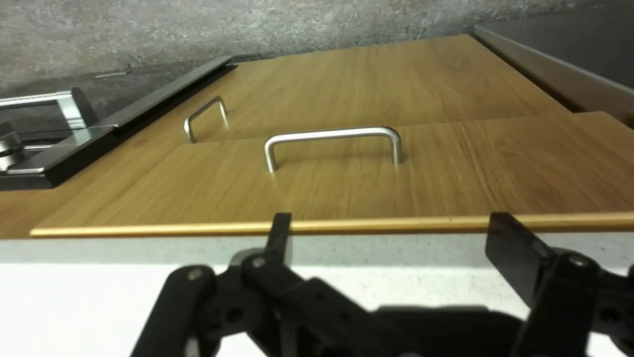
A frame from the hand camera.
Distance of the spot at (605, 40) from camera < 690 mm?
yes
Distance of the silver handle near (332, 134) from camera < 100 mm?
no
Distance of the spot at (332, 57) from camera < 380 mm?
no
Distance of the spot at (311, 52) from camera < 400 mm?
no
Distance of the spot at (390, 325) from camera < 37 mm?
no
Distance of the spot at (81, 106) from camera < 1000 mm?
yes
